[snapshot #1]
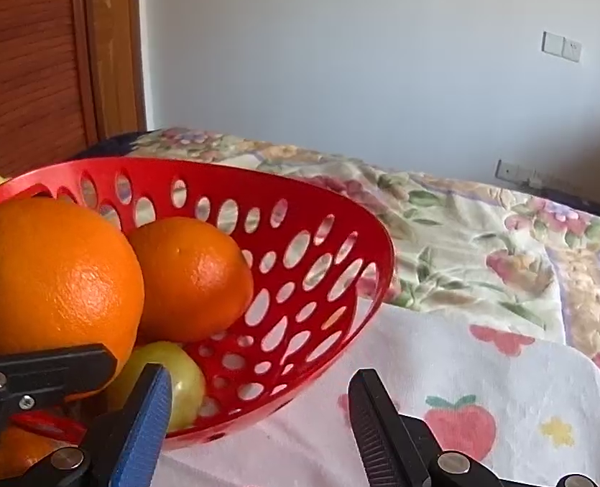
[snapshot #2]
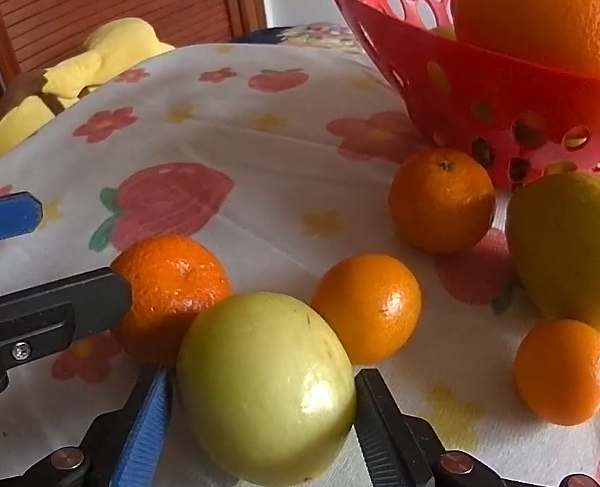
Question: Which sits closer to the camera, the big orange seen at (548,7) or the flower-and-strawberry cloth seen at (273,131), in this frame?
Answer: The big orange.

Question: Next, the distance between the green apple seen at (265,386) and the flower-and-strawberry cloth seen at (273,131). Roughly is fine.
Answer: About 0.2 m.

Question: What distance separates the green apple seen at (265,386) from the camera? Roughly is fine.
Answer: About 0.1 m.

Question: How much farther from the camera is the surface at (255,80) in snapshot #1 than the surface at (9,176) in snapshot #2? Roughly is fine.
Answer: 1.7 m.

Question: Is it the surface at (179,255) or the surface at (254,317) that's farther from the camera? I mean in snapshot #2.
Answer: The surface at (179,255).

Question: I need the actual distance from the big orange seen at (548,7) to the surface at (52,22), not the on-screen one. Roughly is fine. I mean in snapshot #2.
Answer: About 0.9 m.

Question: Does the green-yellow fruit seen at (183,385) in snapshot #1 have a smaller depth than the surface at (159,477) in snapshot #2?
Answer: No.

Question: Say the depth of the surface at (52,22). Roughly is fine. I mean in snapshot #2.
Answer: About 0.7 m.

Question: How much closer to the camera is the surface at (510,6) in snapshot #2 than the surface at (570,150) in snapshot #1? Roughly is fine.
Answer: 1.5 m.

